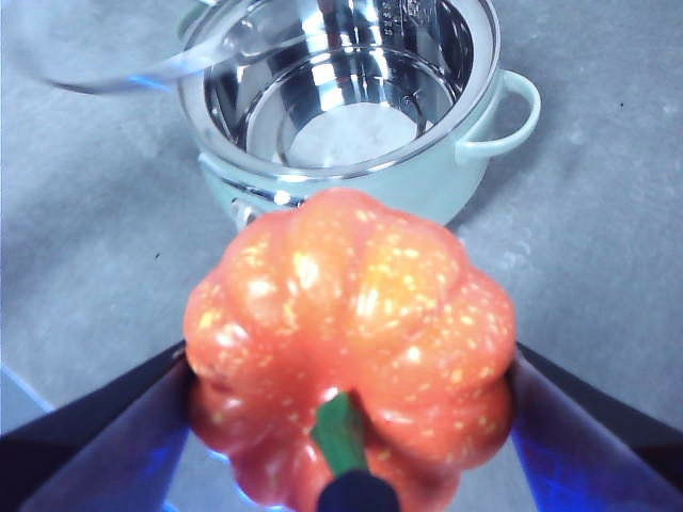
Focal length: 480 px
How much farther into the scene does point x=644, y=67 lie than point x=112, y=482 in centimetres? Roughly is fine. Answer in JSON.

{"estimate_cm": 39}

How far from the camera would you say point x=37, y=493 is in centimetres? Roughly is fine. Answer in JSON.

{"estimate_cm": 7}

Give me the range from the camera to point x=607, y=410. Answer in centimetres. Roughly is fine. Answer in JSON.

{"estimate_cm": 9}

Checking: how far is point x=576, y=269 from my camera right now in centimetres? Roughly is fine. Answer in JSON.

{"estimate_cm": 39}

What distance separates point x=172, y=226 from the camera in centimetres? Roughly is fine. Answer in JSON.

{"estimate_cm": 47}

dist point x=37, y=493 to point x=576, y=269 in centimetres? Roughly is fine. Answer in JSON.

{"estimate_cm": 40}

